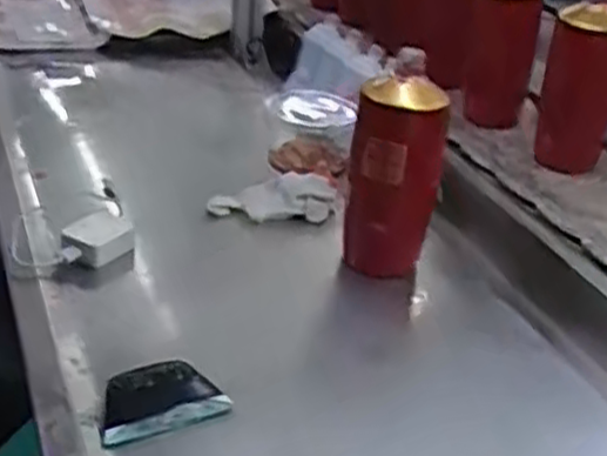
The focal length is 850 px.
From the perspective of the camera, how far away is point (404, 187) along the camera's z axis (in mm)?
763

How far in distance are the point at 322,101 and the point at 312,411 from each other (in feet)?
1.65

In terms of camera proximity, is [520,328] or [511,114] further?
[511,114]

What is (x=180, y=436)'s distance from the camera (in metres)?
0.59

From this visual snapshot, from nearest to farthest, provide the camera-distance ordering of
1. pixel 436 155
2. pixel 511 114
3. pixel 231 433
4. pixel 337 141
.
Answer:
pixel 231 433 → pixel 436 155 → pixel 337 141 → pixel 511 114

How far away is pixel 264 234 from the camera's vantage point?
89.6 centimetres

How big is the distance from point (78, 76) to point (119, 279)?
55.1cm

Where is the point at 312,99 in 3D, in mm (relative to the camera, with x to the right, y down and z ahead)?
(12, -158, 1051)

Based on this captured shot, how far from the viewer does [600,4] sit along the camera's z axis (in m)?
0.92

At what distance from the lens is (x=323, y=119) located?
1021mm

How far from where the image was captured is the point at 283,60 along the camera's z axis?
54.92 inches

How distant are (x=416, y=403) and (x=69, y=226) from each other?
372mm

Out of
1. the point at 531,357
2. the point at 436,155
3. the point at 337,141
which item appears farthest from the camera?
the point at 337,141

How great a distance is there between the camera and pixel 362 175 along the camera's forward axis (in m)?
0.79

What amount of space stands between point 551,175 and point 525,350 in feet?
1.21

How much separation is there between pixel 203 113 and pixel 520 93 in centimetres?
41.7

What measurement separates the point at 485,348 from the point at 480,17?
540 mm

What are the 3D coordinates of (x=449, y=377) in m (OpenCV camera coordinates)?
(0.115, 0.118, 0.668)

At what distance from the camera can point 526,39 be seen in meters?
1.10

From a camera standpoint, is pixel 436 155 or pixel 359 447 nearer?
pixel 359 447

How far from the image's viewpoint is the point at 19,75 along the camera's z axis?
1244 millimetres

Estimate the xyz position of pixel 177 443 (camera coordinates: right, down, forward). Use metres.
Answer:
(-0.087, 0.149, 0.590)

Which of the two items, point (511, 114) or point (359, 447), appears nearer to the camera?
point (359, 447)
